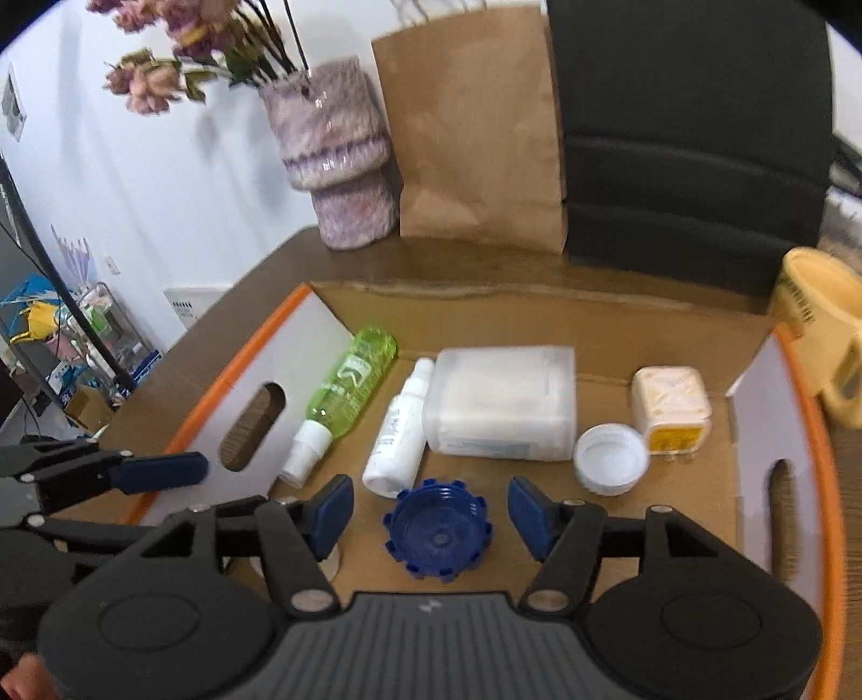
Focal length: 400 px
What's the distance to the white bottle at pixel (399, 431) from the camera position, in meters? 0.233
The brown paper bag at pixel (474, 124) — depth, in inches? 13.5
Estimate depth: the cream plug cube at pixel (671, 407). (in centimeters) 19.7
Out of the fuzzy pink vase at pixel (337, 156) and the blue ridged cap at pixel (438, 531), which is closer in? blue ridged cap
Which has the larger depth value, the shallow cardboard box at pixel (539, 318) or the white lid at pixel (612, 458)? shallow cardboard box
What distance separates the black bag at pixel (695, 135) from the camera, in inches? 8.8
